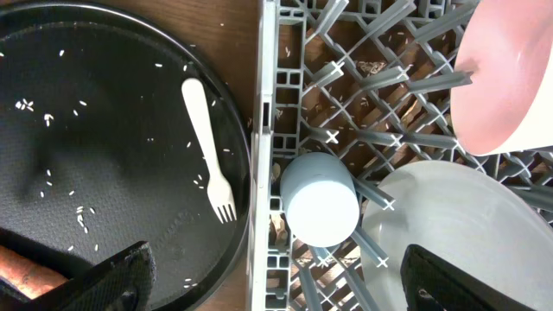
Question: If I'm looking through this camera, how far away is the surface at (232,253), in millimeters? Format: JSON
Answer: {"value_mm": 320}

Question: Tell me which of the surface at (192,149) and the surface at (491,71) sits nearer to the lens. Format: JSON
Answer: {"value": "surface at (491,71)"}

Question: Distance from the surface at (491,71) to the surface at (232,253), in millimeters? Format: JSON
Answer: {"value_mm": 296}

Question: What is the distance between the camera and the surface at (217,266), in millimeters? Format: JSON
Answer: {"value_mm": 325}

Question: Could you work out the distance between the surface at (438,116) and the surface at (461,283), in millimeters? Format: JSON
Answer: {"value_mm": 271}

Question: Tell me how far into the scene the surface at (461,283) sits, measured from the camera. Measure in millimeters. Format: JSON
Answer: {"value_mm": 66}

